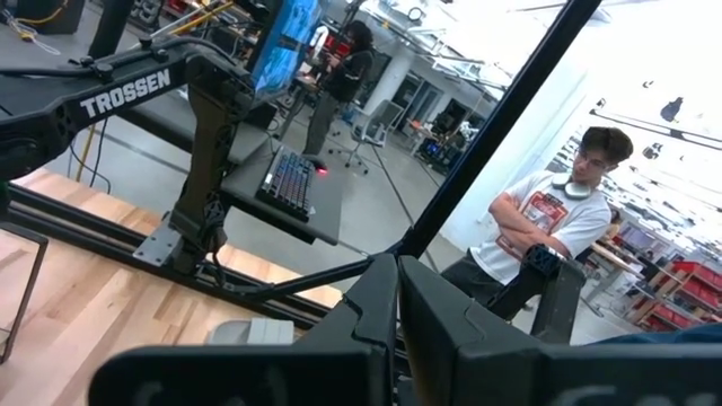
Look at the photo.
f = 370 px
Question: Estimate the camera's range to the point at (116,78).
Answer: From the viewpoint of this photo, the point at (116,78) is 352mm away.

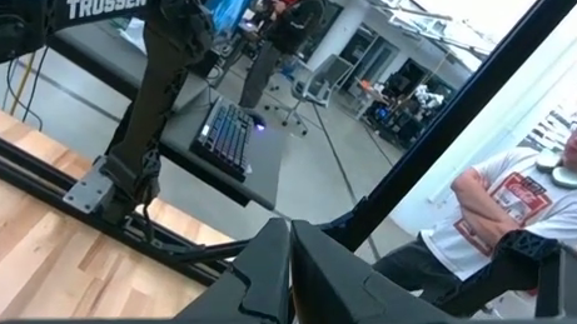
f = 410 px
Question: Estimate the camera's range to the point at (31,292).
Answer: From the viewpoint of this photo, the point at (31,292) is 500mm away.

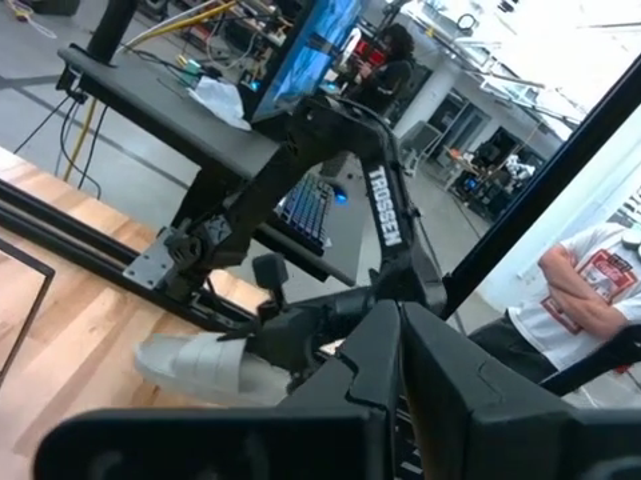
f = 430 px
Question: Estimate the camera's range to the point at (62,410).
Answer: From the viewpoint of this photo, the point at (62,410) is 495mm away.

